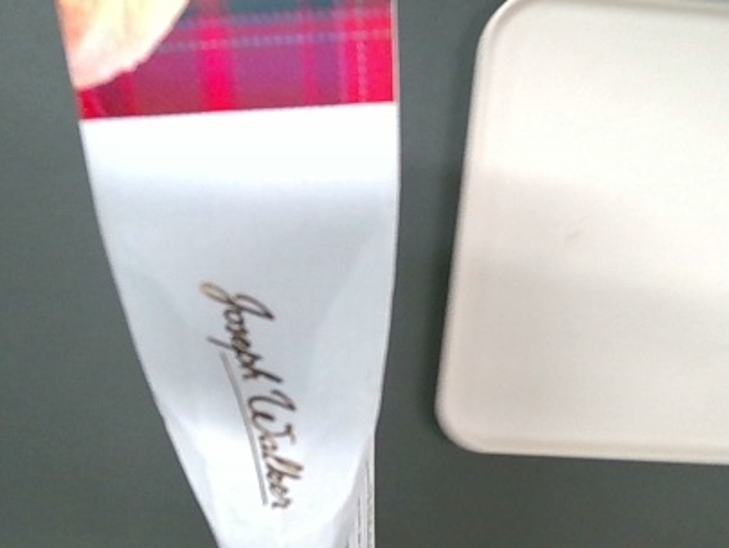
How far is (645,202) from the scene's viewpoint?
41.3 centimetres

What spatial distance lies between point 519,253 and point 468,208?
0.041m

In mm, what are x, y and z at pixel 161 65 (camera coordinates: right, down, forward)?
(-25, -26, 89)

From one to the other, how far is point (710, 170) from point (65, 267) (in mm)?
377

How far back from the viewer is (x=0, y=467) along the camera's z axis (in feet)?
1.408

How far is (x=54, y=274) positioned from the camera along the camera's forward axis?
405 mm

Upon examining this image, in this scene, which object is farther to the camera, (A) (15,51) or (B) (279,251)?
(A) (15,51)

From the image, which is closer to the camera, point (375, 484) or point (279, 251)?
point (279, 251)

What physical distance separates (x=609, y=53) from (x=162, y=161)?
0.358m

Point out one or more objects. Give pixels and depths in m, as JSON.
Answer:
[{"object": "box", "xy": [243, 314], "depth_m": 0.095}, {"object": "beige tray", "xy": [668, 260], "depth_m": 0.421}]

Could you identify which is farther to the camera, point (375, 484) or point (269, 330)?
point (375, 484)

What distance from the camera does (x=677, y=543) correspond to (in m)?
0.465

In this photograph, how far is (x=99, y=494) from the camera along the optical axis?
1.431ft

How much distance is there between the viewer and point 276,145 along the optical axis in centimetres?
9.0

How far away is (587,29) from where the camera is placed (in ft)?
1.282

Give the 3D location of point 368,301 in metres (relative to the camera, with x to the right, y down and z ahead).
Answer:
(0.000, 0.004, 0.098)

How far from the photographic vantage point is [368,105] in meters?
0.091

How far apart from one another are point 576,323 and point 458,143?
13.0 cm
